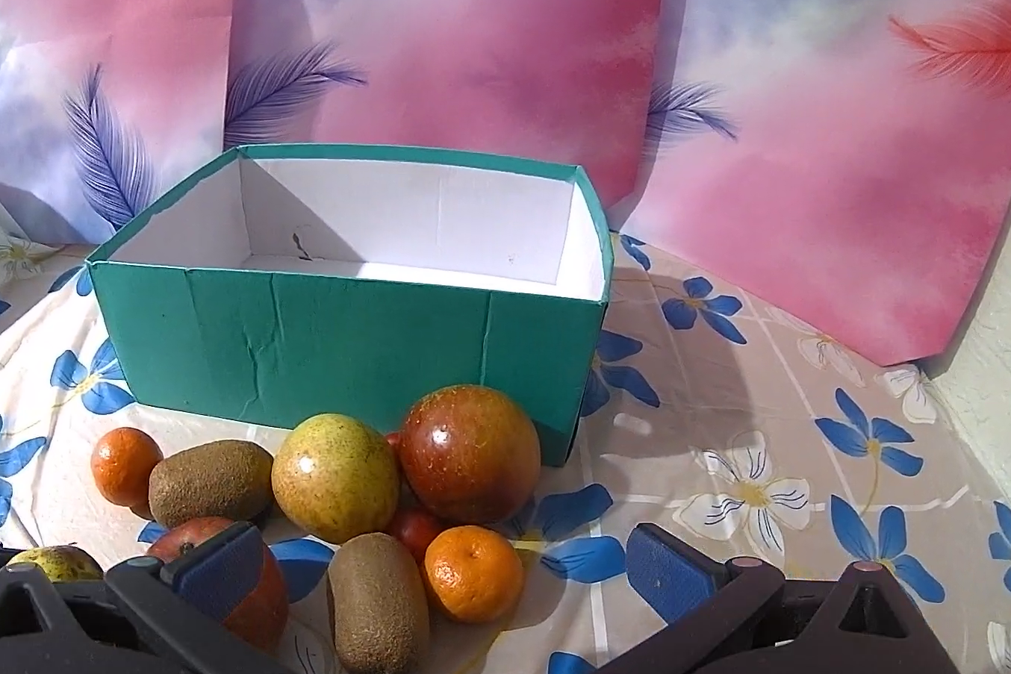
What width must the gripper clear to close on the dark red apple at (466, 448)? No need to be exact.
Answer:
Maybe 6 centimeters.
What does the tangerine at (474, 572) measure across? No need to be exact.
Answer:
I'd put it at 4 centimeters.
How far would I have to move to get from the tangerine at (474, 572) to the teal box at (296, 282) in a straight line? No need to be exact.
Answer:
Roughly 15 centimeters in a straight line.
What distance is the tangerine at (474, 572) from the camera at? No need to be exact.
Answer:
It's 23 centimeters away.
